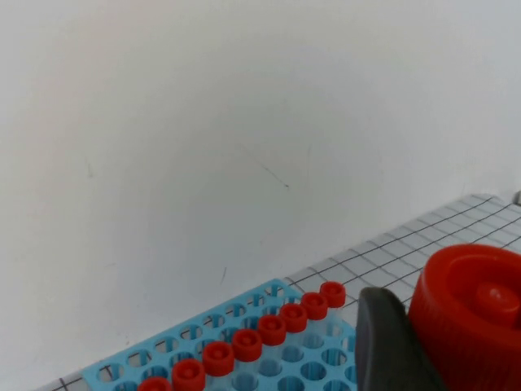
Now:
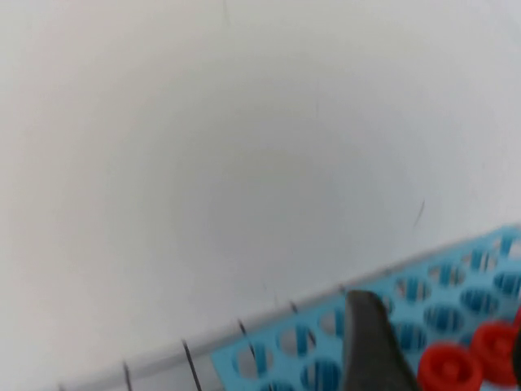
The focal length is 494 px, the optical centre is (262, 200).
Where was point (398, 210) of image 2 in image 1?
[211, 270]
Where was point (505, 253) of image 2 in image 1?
[272, 295]
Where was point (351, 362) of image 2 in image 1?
on the gripper
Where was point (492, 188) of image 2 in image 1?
[270, 254]
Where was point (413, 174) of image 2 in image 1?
[219, 247]
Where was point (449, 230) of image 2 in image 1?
[246, 282]
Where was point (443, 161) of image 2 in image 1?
[237, 238]
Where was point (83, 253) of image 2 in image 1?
out of view
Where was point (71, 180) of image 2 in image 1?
out of view
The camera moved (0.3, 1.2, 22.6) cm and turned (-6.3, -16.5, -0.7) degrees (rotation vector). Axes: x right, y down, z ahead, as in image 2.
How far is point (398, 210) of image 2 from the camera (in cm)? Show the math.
Match in image 1: (211, 270)
Lens distortion: small
Without the rotation = (211, 270) rotated by (6.3, 16.5, 0.7) degrees = (354, 216)
Shift in x = 354 − 398 = -44 px
Pixels from centre = 354 − 262 = 92 px
Depth = (focal length × move right − pixels from centre × move ahead) / shift = (494 × 0.3 − 92 × 22.6) / (-44) = (148.2 − 2079.2) / (-44) = -1931 / (-44) = 43.9 cm
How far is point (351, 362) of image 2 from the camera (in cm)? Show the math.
Match in image 1: it moves with the camera, so can't triangulate
Depth ≈ 8.2 cm
